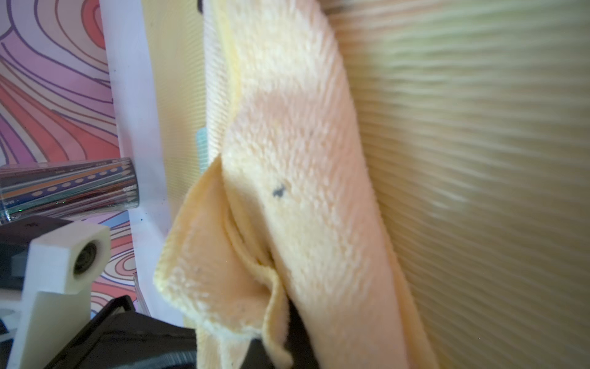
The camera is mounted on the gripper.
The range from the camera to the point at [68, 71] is 0.354 metres.
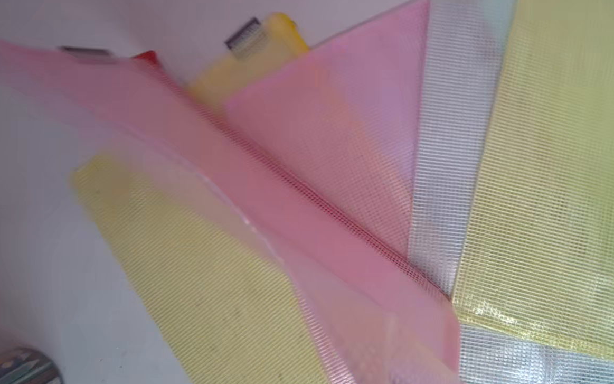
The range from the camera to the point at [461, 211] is 0.267 metres.
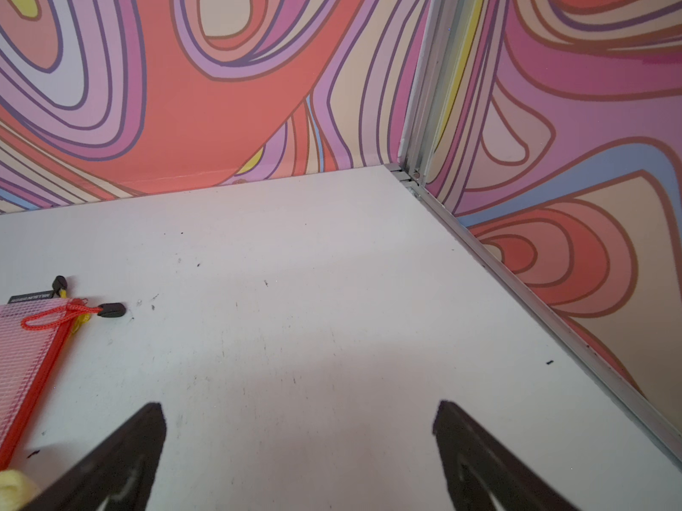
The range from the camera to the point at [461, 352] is 0.232 metres.
